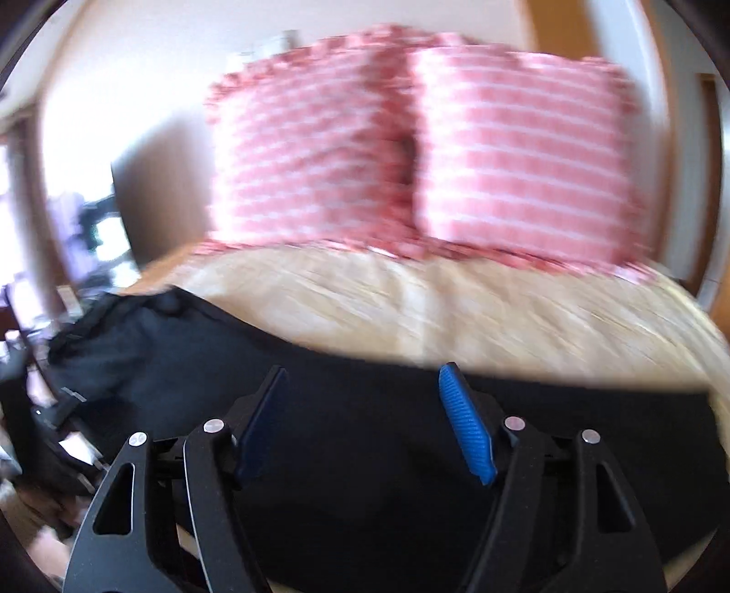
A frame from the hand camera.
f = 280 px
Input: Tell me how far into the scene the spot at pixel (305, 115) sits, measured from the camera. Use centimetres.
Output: Roughly 43.3 cm
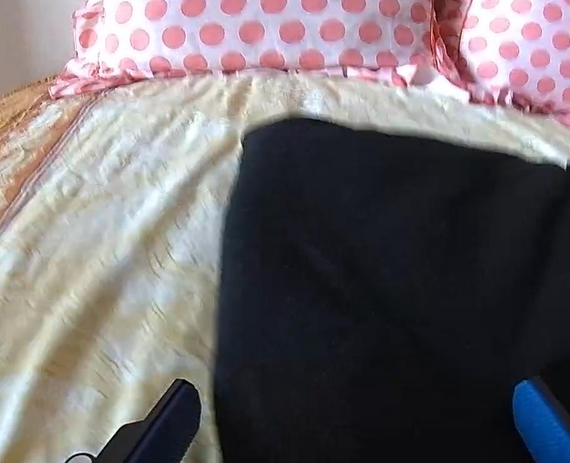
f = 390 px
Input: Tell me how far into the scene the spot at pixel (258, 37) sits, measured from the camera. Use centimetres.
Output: Roughly 39.5 cm
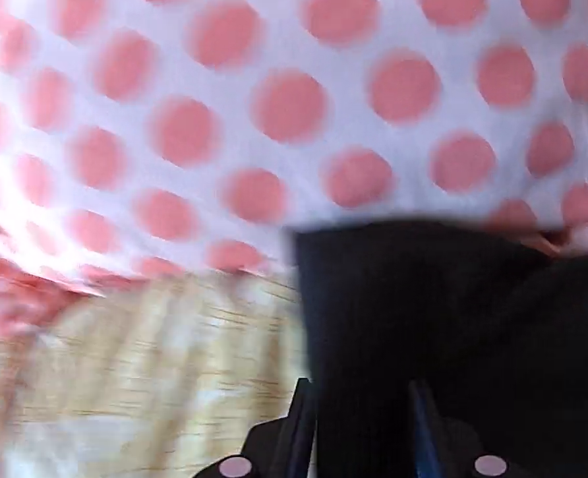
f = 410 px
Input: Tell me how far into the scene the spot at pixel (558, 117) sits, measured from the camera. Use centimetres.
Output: Roughly 14.8 cm
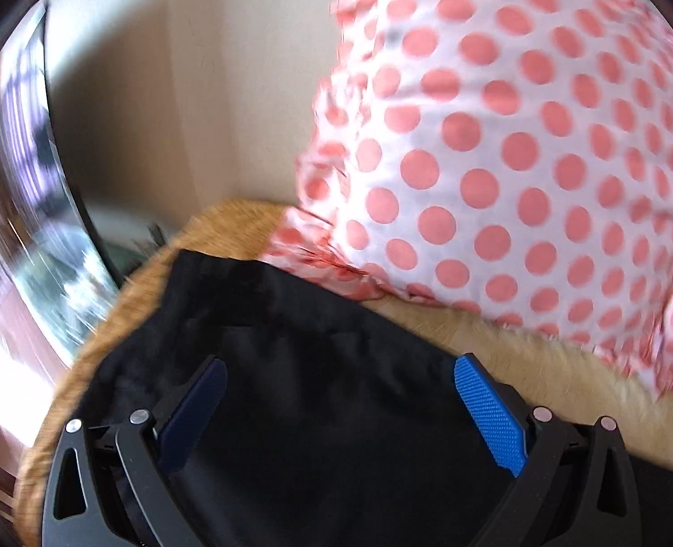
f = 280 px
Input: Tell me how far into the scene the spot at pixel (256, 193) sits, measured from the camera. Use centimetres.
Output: Roughly 40.9 cm
